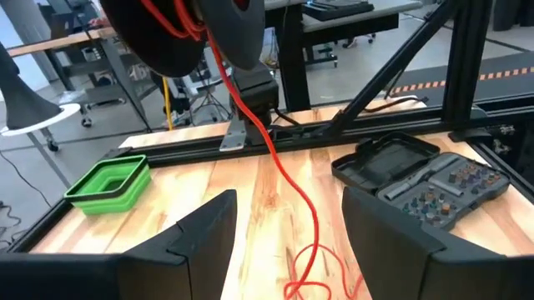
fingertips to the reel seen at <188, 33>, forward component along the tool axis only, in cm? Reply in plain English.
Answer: The remaining forward travel before the fingers are even with the reel seen at <188, 33> is 2.0 centimetres.
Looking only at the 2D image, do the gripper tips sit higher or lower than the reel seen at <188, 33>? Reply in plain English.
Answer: In the 2D image, the gripper tips appear lower than the reel seen at <188, 33>.
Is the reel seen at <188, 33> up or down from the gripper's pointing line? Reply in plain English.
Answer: In the gripper's own frame, pointing straight at the reel seen at <188, 33> requires the gripper to move up.
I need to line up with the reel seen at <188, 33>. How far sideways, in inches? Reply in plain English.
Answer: The sideways correction needed to align the end effector with the reel seen at <188, 33> is 1.7 inches left.
